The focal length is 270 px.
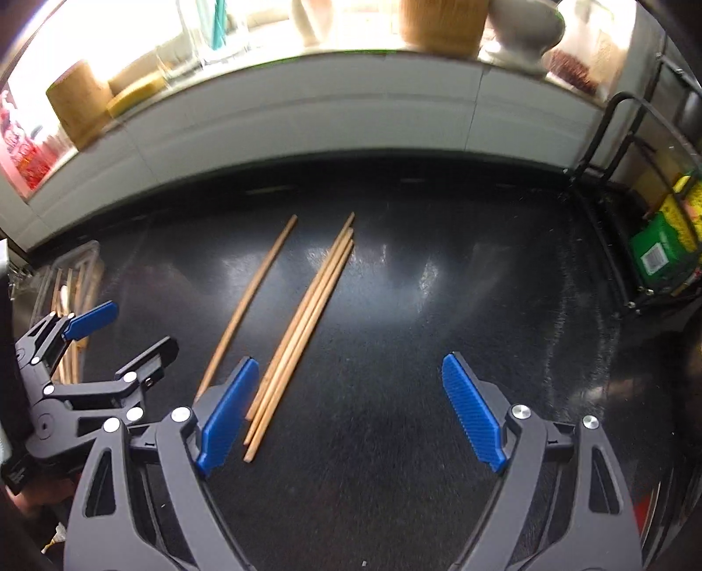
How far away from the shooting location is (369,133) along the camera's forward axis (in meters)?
0.28

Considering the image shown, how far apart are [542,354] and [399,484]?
184 mm

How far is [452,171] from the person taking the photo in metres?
0.31

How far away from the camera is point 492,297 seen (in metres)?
0.25

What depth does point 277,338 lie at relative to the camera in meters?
0.24

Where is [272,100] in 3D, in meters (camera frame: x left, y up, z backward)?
(0.088, 0.207, -0.234)

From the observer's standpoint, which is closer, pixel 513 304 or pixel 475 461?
pixel 475 461

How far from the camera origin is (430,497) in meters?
0.17

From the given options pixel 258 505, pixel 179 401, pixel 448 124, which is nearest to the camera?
pixel 258 505

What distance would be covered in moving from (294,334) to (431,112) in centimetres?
28.3

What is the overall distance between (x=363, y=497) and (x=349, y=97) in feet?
1.26

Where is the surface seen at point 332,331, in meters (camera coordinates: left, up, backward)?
(0.018, -0.039, -0.242)

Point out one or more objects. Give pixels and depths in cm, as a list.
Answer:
- black desk (395, 307): 25.0 cm
- single stick (242, 306): 25.7 cm

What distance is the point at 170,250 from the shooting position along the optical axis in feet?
0.99

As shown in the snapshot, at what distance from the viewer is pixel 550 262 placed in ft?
0.86

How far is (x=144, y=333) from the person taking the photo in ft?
0.81

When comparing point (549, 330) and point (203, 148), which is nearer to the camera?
point (549, 330)

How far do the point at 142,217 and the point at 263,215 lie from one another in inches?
9.79
